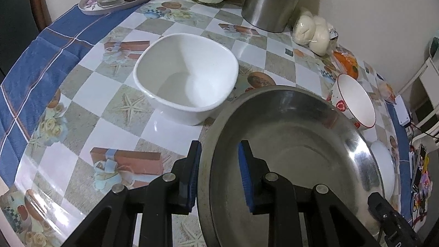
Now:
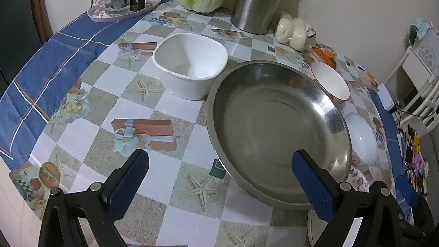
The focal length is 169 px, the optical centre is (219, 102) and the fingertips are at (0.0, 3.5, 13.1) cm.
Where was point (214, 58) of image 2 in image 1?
[221, 67]
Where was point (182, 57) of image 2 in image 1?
[178, 64]
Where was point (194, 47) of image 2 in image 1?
[194, 51]
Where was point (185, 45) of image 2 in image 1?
[183, 48]
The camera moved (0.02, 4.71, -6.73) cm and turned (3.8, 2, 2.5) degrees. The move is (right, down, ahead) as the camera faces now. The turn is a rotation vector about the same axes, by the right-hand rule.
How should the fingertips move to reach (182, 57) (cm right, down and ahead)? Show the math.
Same point in image 1: (178, 64)
Lens distortion: small
Without the rotation = (178, 64) rotated by (-3.8, -2, -2.5) degrees = (171, 77)
Shift in y = 77 - 57 = 20 px
Pixels from centre = 77 - 102 = -25 px
Depth = (focal length * move down - pixels from centre * move ahead) / shift = (169 * 4.71 - (-25) * (-6.73)) / 20 = (795.99 - 168.25) / 20 = 627.74 / 20 = 31.4 cm
Right of the camera ≈ -7.1 cm
Down from the camera ≈ -8.5 cm
Offset = (right, down, depth) - fingertips = (-7.1, -8.5, 31.4) - (0.0, 3.5, 13.1) = (-7.1, -12.0, 18.3) cm
Between the fingers? no
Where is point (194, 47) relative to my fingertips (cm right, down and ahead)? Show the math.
Same point in image 1: (194, 51)
Lens distortion: too large to triangulate
Estimated depth ≈ 29.3 cm
Right of the camera ≈ -4.4 cm
Down from the camera ≈ -10.0 cm
Offset = (right, down, depth) - fingertips = (-4.4, -10.0, 29.3) - (0.0, 3.5, 13.1) = (-4.4, -13.5, 16.2) cm
Between the fingers? no
